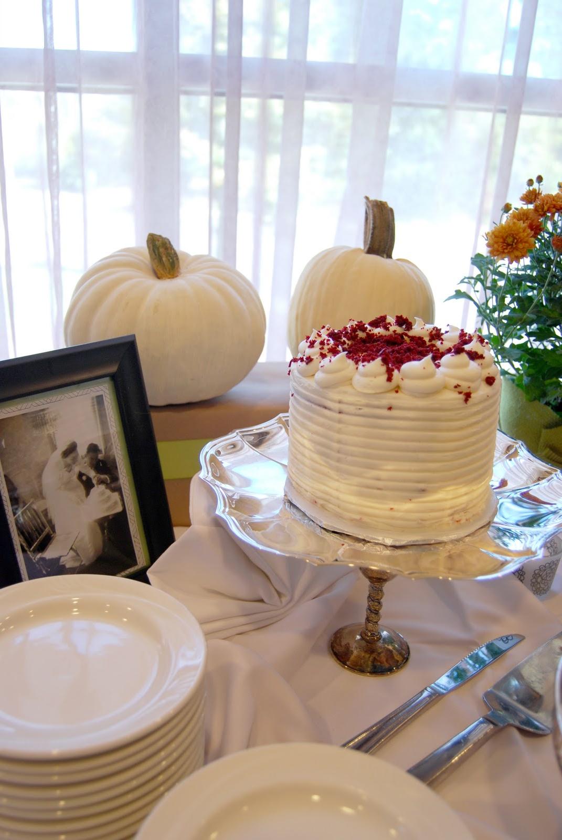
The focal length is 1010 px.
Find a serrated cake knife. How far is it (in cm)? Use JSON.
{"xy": [431, 694], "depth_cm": 88.8}
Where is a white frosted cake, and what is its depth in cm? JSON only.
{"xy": [393, 431], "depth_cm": 87.6}
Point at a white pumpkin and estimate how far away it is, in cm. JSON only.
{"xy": [172, 317], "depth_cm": 115.2}
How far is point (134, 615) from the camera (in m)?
0.788
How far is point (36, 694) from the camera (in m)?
0.721
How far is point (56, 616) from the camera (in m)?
0.794
